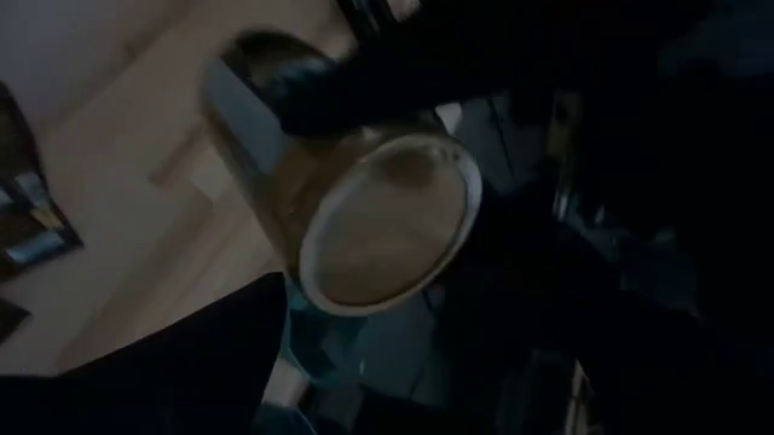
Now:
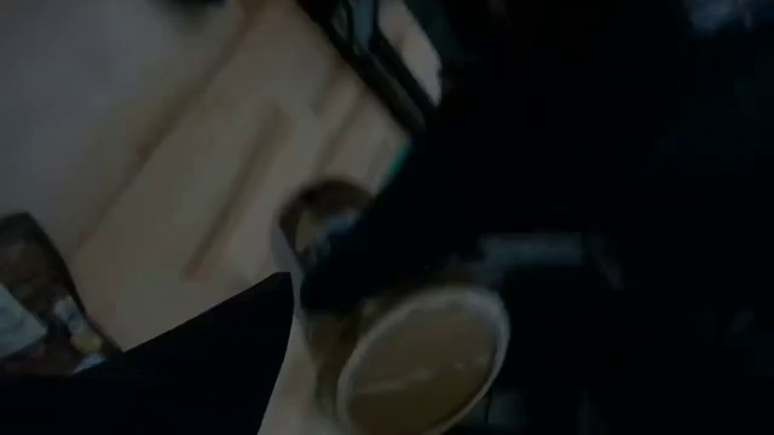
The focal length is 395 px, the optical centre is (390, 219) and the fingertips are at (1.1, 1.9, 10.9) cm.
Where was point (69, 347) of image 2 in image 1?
[29, 217]
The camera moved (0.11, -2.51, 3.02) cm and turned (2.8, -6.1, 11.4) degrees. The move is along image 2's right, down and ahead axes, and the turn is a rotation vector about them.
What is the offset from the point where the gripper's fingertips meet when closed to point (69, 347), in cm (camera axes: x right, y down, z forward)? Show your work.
Match in image 1: (29, 217)
Lens distortion: small
Corrected for the turn = (29, 217) rotated by (-2.8, 6.1, -11.4) degrees = (106, 297)
Parallax in y = 297 - 347 = -50 px
Pixels from centre = 297 - 219 = 78 px
Depth = (focal length * move down - pixels from centre * move ahead) / parallax = (395 * (-2.51) - 78 * 3.02) / (-50) = (-991.45 - 235.56) / (-50) = -1227.01 / (-50) = 24.5 cm
Right of the camera ≈ -20.2 cm
Down from the camera ≈ 8.1 cm
From the fingertips = (right, down, depth) - fingertips = (-20.2, 8.1, 24.5) - (1.1, 1.9, 10.9) = (-21.3, 6.2, 13.6) cm
Between the fingers? no
